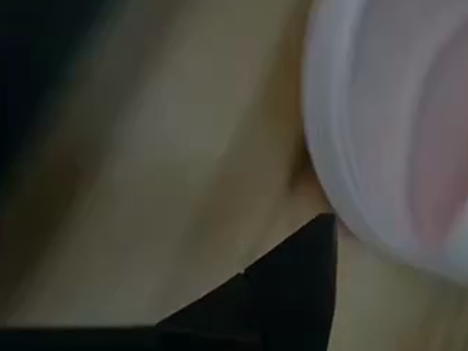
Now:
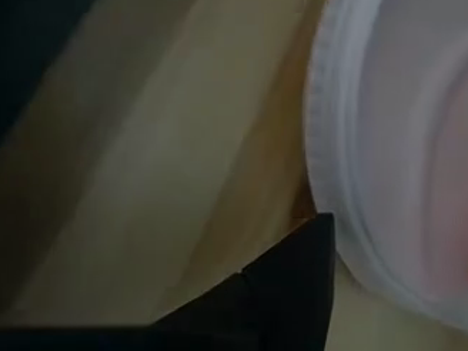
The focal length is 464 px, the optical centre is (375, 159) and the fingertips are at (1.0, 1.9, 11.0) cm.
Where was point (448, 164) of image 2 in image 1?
[431, 129]
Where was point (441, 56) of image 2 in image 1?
[426, 34]
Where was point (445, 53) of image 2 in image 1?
[430, 32]
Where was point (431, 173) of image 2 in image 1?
[416, 136]
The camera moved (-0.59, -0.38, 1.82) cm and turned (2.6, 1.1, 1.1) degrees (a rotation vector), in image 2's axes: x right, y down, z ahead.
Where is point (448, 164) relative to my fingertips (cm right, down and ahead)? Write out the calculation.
In image 1: (431, 129)
Lens distortion: small
Corrected for the turn = (431, 129) rotated by (-2.6, -1.1, -1.1) degrees = (421, 149)
Shift in x = 421 - 448 = -27 px
Pixels from centre = 421 - 375 = 46 px
Depth = (focal length * move right - pixels from centre * move ahead) / shift = (464 * (-0.59) - 46 * 1.82) / (-27) = (-273.76 - 83.72) / (-27) = -357.48 / (-27) = 13.2 cm
Right of the camera = (x - centre x) * depth / focal length = (448 - 375) * 13.2 / 464 = 2.1 cm
Down from the camera = (y - centre y) * depth / focal length = (164 - 159) * 13.2 / 464 = 0.1 cm
Offset = (right, down, depth) - fingertips = (2.1, 0.1, 13.2) - (1.0, 1.9, 11.0) = (1.1, -1.8, 2.2) cm
Between the fingers? no
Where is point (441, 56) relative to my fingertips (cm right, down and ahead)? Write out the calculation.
In image 1: (426, 34)
Lens distortion: small
Corrected for the turn = (426, 34) rotated by (-2.6, -1.1, -1.1) degrees = (414, 56)
Shift in x = 414 - 441 = -27 px
Pixels from centre = 414 - 375 = 39 px
Depth = (focal length * move right - pixels from centre * move ahead) / shift = (464 * (-0.59) - 39 * 1.82) / (-27) = (-273.76 - 70.98) / (-27) = -344.74 / (-27) = 12.8 cm
Right of the camera = (x - centre x) * depth / focal length = (441 - 375) * 12.8 / 464 = 1.8 cm
Down from the camera = (y - centre y) * depth / focal length = (56 - 159) * 12.8 / 464 = -2.8 cm
Offset = (right, down, depth) - fingertips = (1.8, -2.8, 12.8) - (1.0, 1.9, 11.0) = (0.8, -4.7, 1.8) cm
Between the fingers? no
